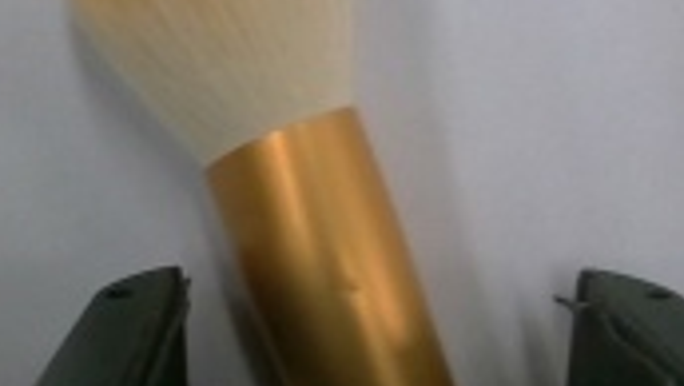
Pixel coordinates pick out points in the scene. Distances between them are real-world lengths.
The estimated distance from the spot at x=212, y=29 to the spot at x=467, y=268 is 4.4 centimeters.
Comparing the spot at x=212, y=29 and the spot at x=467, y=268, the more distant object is the spot at x=467, y=268.
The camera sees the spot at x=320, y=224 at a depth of 8.9 centimeters.
